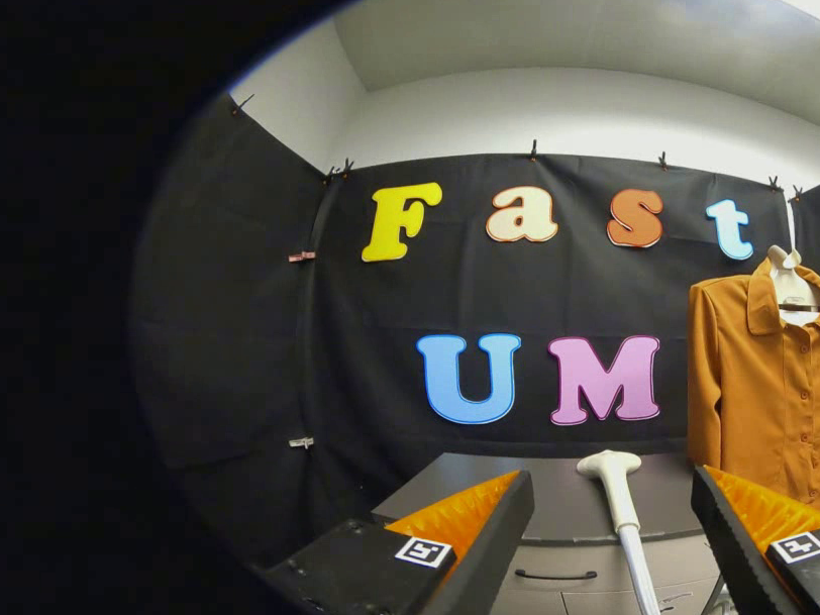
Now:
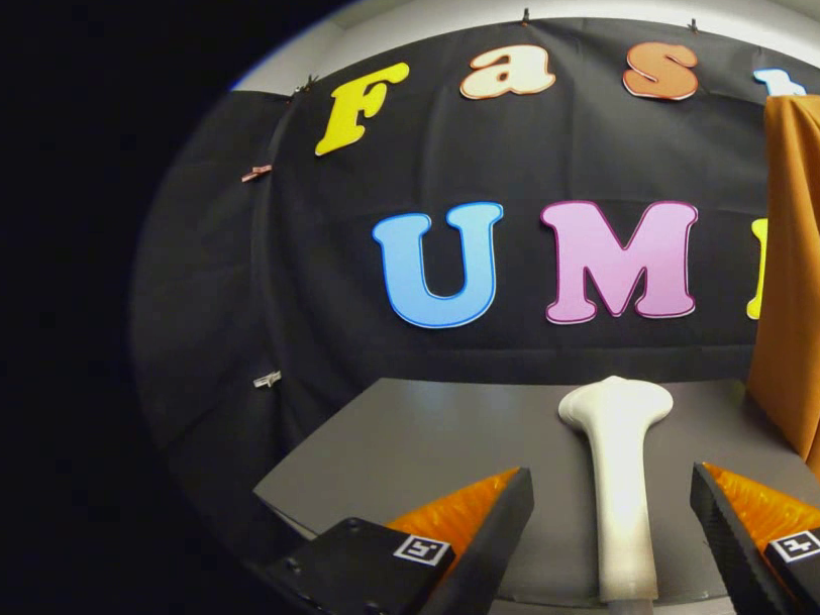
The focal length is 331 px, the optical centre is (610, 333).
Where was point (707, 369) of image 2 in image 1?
[668, 449]
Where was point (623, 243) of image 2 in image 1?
[606, 368]
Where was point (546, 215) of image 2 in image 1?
[552, 347]
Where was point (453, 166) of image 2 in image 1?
[483, 299]
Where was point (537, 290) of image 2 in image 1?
[545, 401]
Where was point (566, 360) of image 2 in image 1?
[566, 449]
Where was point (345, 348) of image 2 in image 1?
[383, 432]
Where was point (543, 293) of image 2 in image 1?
[549, 403]
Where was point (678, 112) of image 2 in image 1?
[646, 258]
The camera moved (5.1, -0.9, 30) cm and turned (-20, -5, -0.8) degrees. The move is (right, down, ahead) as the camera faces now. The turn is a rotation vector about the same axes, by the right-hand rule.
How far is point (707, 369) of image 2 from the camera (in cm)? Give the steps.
Match in image 1: (668, 449)
Lens distortion: too large to triangulate
Depth ≈ 89.6 cm
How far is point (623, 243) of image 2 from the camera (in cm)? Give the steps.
Match in image 1: (606, 368)
Lens distortion: too large to triangulate
Depth ≈ 76.0 cm
